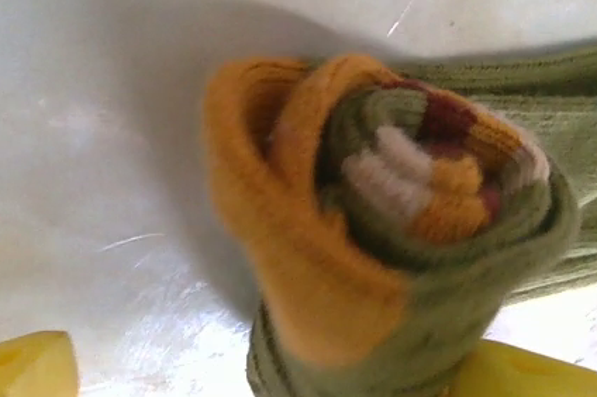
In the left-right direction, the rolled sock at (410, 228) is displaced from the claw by 2.1 centimetres right.
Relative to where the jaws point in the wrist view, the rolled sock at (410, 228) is 2.9 centimetres up.
